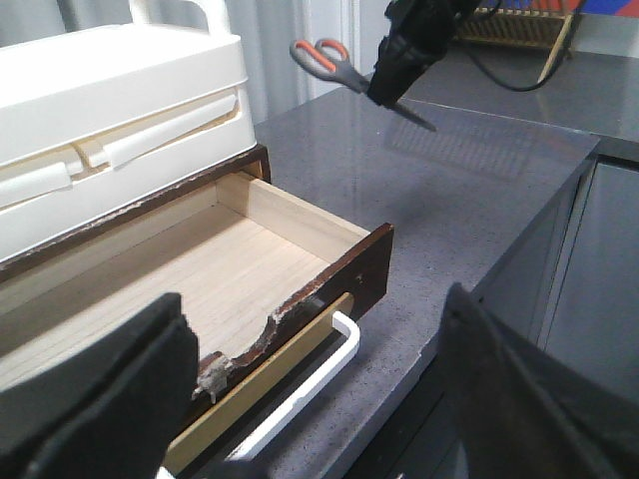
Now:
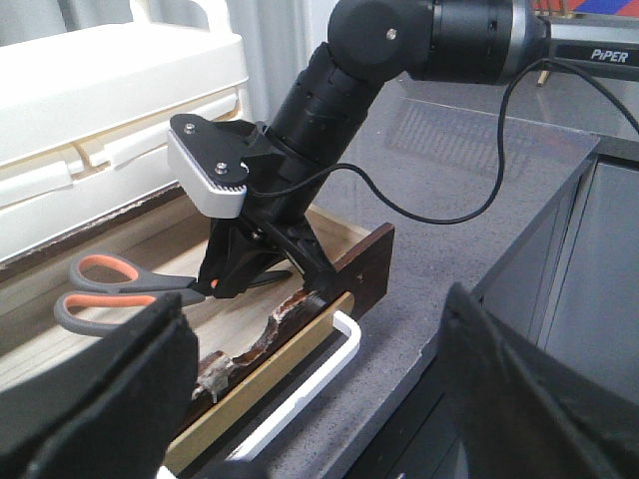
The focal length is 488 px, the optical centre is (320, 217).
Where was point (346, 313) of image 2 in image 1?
[346, 314]
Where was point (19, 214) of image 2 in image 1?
[18, 214]
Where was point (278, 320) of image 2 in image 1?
[277, 321]
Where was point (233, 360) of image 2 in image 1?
[232, 361]
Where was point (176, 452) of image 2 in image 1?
[175, 452]
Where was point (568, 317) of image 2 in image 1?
[568, 317]
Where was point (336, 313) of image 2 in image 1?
[336, 314]
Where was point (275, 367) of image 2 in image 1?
[274, 368]
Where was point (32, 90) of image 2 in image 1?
[31, 91]
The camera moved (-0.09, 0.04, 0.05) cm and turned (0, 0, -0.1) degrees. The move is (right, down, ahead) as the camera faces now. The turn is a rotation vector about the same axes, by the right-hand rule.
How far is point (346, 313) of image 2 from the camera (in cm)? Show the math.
Match in image 1: (346, 314)
Lens distortion: small
Without the rotation = (346, 314) rotated by (0, 0, 0.1) degrees = (346, 314)
Disparity in y = 314 - 313 = 1 px, too small to triangulate
Depth ≈ 38.7 cm
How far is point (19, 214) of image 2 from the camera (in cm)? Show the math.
Match in image 1: (18, 214)
Lens distortion: small
Without the rotation = (18, 214) rotated by (0, 0, 0.1) degrees = (18, 213)
Disparity in x = 18 - 19 = -1 px, too small to triangulate
Depth ≈ 33.9 cm
